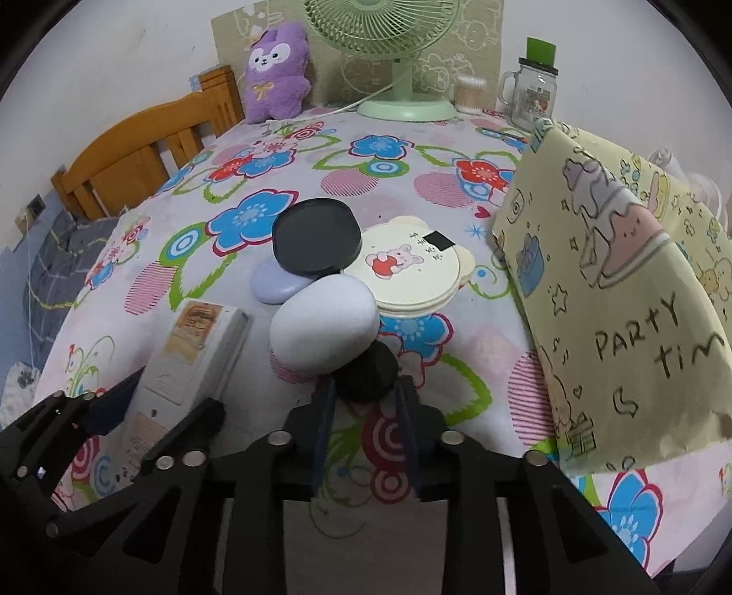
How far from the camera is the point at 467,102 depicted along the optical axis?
0.385 metres

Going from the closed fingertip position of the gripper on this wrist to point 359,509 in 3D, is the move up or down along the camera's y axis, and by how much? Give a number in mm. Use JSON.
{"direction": "down", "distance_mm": 45}

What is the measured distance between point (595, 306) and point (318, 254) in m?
0.143

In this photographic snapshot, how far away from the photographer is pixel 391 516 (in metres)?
0.094

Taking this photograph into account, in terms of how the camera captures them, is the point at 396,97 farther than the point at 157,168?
No

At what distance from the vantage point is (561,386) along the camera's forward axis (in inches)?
3.87

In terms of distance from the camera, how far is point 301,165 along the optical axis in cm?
27.1

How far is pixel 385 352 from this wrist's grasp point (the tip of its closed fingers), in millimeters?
21

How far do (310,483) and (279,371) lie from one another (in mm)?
80

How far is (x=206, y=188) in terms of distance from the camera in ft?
0.886

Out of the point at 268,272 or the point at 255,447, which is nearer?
the point at 255,447

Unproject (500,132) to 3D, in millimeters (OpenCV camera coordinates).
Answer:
(215, -286, 339)

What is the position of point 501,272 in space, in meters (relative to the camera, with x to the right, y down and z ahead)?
(0.089, -0.027, 0.167)

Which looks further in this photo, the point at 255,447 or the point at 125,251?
the point at 125,251

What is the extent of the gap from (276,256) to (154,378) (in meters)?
0.101

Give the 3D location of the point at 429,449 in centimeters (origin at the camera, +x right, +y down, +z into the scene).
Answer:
(2.0, 4.1, 7.6)

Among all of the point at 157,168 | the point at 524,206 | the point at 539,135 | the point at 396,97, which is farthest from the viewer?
the point at 157,168

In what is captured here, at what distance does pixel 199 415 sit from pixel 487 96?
656mm

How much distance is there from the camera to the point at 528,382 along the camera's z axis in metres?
0.123

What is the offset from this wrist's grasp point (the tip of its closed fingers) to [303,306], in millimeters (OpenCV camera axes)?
(-30, -40, 3)

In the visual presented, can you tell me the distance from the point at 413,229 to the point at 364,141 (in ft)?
0.663

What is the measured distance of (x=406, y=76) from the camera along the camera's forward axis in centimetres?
33.6

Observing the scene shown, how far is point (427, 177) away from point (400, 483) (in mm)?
245

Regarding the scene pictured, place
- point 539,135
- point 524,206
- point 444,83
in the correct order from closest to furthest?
1. point 539,135
2. point 524,206
3. point 444,83

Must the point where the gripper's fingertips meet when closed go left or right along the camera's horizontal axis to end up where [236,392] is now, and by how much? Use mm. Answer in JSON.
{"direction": "left", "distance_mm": 66}

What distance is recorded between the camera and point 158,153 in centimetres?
54.0

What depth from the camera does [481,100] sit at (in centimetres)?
38.3
